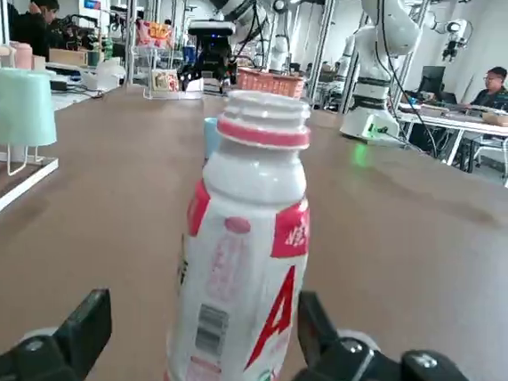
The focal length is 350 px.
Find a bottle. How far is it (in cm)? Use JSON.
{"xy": [242, 266], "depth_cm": 14.3}
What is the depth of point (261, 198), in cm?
13.7
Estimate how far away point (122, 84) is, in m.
1.748
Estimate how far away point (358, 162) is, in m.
0.893
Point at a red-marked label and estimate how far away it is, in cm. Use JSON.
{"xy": [293, 220], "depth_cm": 14.4}
